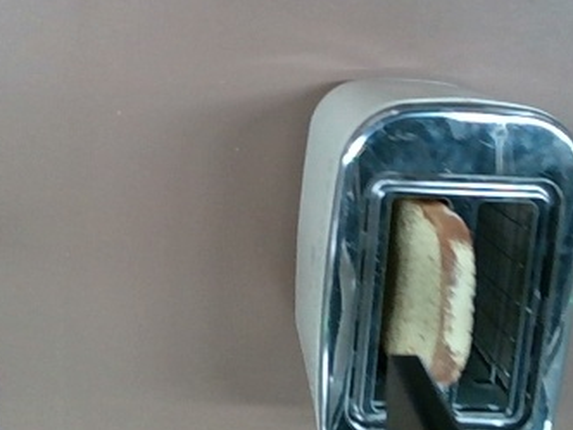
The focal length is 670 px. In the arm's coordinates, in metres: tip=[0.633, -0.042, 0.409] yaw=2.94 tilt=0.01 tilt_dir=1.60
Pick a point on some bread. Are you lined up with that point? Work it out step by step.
Bread: at (430, 273)
Going straight down, the gripper lands at: (222, 134)
Gap right in the picture ≈ 0.119 m
Gap up in the picture ≈ -0.050 m
Picture right, in the arm's axes = (cos(yaw), sin(yaw)) = (cos(2.94), sin(2.94)) = (-0.980, 0.200)
Picture up, in the arm's axes = (-sin(yaw), cos(yaw)) = (-0.200, -0.980)
Move = gap right · picture right + gap up · picture up = 0.119 · (-0.980, 0.200) + (-0.050) · (-0.200, -0.980) = (-0.107, 0.073) m
New position = tip + move = (0.633, -0.042) + (-0.107, 0.073) = (0.526, 0.031) m
Distance to move = √((-0.107)² + 0.073²) = 0.130 m
Lined up (within 0.02 m)? 0.130 ≥ 0.02, so no
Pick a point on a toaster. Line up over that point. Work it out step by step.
Toaster: at (392, 140)
Going straight down, the gripper lands at: (222, 134)
Gap right in the picture ≈ 0.102 m
Gap up in the picture ≈ 0.022 m
Picture right, in the arm's axes = (cos(yaw), sin(yaw)) = (cos(2.94), sin(2.94)) = (-0.980, 0.200)
Picture up, in the arm's axes = (-sin(yaw), cos(yaw)) = (-0.200, -0.980)
Move = gap right · picture right + gap up · picture up = 0.102 · (-0.980, 0.200) + 0.022 · (-0.200, -0.980) = (-0.104, -0.001) m
New position = tip + move = (0.633, -0.042) + (-0.104, -0.001) = (0.529, -0.043) m
Distance to move = √((-0.104)² + (-0.001)²) = 0.104 m
Lined up to begin with (within 0.02 m)? 0.104 ≥ 0.02, so no
